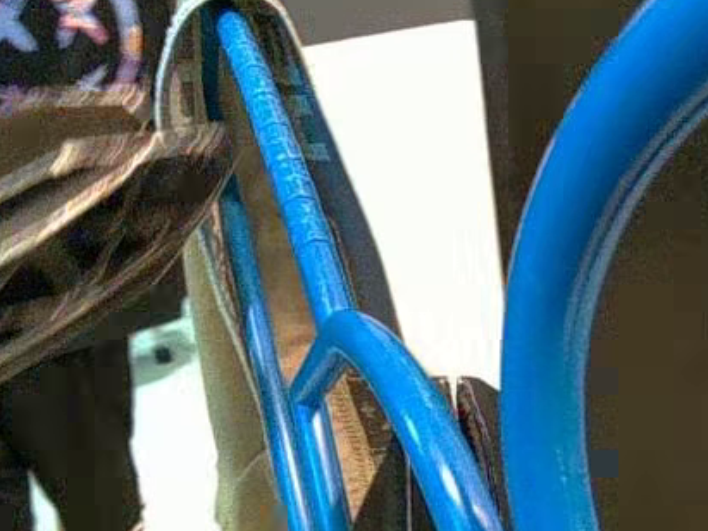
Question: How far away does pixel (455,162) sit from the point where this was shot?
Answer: Its depth is about 80.7 cm.

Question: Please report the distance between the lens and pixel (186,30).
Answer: I'd say 17.1 cm.

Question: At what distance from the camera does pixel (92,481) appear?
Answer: Approximately 85.7 cm.

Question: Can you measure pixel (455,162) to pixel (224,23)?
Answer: Estimated: 65.9 cm.

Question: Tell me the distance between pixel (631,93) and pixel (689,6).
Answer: The distance is about 0.9 cm.

